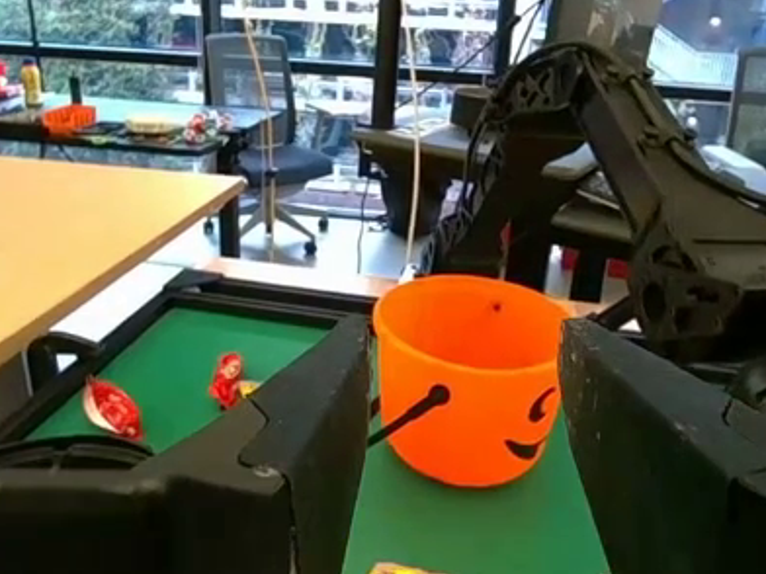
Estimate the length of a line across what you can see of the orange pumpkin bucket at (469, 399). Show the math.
Real size ≈ 19.5 cm
Edges: (451, 484), (475, 277)
Size in pixels = sqrt((475 - 451)^2 + (484 - 277)^2) = 208 px
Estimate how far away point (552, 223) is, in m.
1.07
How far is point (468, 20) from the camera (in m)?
3.24
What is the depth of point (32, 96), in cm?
240.9
